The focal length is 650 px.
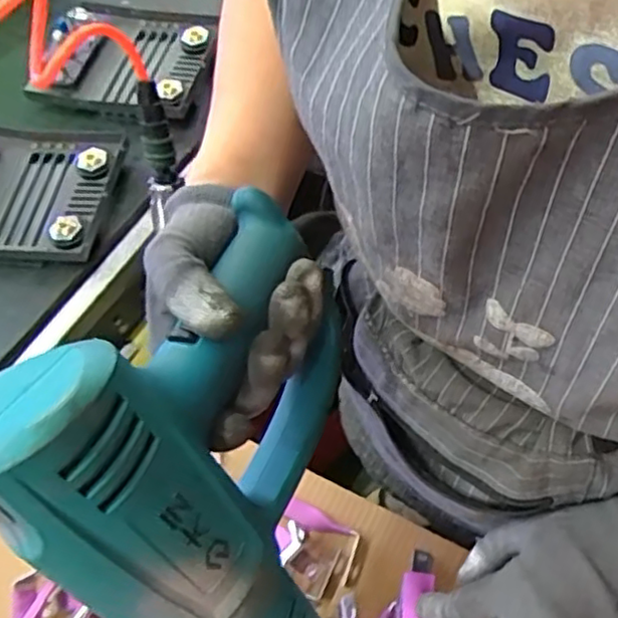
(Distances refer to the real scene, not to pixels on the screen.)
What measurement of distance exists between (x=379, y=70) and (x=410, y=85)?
21 mm

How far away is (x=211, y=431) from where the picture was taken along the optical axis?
1.027ft

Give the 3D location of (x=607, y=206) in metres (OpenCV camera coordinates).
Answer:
(0.097, -0.033, 0.200)

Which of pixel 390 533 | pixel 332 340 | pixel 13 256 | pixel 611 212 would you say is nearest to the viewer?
pixel 611 212

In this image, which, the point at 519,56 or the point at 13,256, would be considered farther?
the point at 13,256

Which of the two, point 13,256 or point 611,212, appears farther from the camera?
point 13,256

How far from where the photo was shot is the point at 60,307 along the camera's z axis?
0.667 metres

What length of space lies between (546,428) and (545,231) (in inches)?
5.89

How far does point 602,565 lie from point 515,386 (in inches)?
4.84

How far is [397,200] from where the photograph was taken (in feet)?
0.782

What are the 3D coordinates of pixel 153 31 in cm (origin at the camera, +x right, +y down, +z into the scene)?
(-16.5, -31.1, 83.1)

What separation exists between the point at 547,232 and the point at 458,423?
167mm

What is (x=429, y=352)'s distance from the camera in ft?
1.204

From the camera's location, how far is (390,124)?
210 millimetres

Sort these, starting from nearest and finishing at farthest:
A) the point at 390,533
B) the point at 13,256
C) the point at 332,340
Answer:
1. the point at 332,340
2. the point at 390,533
3. the point at 13,256

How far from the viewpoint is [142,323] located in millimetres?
732

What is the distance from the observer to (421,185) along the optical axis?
223 millimetres

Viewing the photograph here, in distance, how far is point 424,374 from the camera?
36.2 cm

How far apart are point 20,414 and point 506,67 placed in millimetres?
208

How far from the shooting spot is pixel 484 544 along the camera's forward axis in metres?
0.375

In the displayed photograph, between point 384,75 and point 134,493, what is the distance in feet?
0.569

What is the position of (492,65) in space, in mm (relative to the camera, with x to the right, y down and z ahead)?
(62, -79, 216)
